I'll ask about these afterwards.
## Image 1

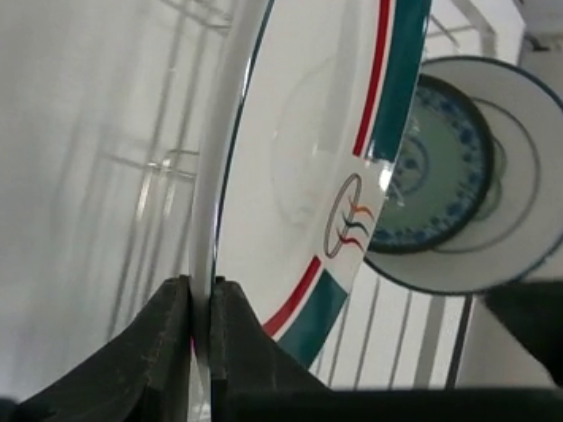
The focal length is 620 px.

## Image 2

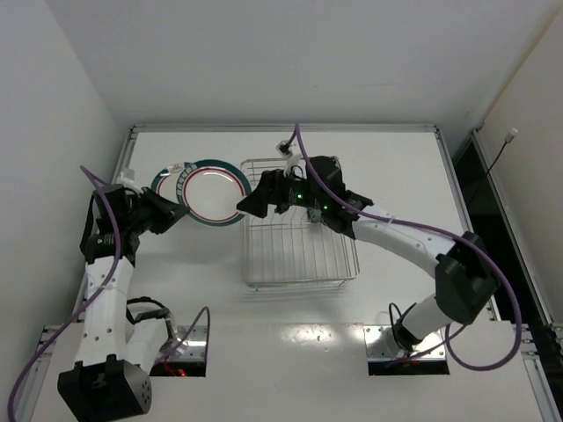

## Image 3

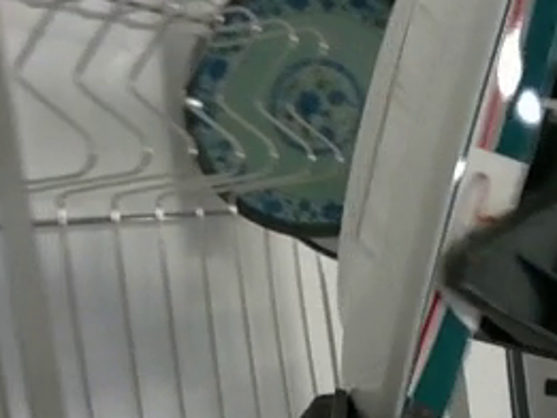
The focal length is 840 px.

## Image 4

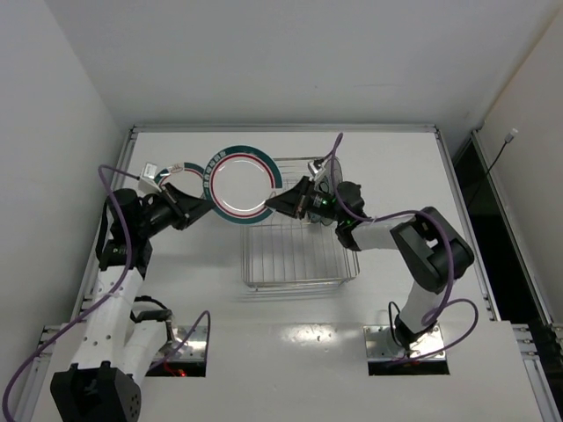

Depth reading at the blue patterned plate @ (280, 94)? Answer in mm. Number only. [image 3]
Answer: 487
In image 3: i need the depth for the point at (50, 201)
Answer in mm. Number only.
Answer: 417
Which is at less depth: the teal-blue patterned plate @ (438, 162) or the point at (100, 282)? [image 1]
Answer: point at (100, 282)
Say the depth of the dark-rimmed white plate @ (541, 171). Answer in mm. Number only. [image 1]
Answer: 505
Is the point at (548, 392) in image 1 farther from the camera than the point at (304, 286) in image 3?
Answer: No
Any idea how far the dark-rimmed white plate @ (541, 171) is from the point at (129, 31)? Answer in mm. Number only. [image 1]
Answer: 334
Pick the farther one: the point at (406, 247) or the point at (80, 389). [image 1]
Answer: point at (406, 247)
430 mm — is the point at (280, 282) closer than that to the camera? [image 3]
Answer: No
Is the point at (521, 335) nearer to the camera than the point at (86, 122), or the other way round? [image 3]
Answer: point at (521, 335)
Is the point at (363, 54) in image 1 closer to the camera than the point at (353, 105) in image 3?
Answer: Yes
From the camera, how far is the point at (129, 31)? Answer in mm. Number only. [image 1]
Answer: 376
